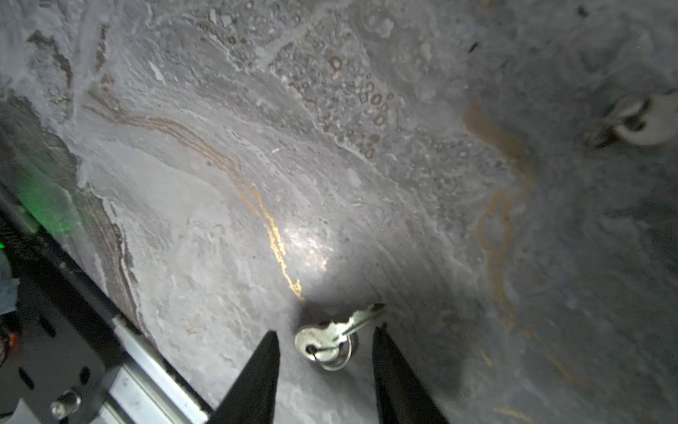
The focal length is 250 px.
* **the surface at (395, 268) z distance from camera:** 3.8 inches
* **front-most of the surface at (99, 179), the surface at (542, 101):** the surface at (542, 101)
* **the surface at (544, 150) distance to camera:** 3.2 inches
